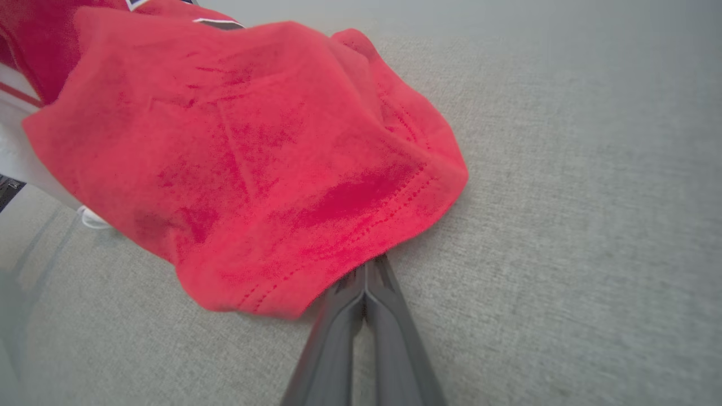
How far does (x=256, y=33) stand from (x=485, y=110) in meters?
0.116

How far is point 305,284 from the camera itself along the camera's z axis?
0.315 feet

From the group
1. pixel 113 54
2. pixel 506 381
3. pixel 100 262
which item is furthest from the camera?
pixel 100 262

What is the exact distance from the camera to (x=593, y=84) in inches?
5.29

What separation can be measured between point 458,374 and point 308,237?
0.068 m

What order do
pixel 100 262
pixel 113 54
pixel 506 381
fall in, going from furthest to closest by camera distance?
pixel 100 262
pixel 113 54
pixel 506 381

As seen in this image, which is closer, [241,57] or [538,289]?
[538,289]

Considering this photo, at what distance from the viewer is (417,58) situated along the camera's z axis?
207 millimetres

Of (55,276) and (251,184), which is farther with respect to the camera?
(55,276)

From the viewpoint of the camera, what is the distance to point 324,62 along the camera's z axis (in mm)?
109

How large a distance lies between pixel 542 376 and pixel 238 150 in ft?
0.431

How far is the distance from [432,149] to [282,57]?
7.5cm

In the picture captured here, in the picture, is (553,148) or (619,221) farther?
(553,148)

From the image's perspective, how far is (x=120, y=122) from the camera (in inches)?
4.51

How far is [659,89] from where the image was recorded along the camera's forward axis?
0.120 meters

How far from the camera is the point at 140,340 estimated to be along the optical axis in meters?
0.140

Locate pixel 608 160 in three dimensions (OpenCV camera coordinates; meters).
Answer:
(0.097, -0.025, 0.106)

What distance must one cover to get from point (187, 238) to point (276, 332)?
0.188 ft

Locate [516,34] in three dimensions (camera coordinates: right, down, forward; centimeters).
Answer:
(10.8, -13.2, 18.8)

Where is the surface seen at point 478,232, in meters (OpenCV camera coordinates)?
(0.045, 0.003, 0.107)

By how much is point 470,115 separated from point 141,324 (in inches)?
8.17

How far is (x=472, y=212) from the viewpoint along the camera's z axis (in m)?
0.112

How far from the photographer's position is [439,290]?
0.100m
